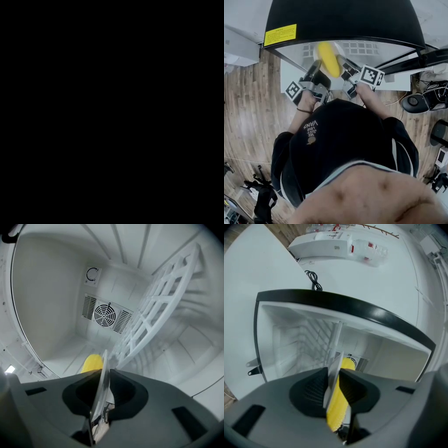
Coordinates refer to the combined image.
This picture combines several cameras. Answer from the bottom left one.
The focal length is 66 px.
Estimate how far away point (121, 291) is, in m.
0.18
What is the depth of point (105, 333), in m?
0.28
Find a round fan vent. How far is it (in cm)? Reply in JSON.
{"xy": [106, 315], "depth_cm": 23.2}
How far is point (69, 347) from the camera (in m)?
0.28
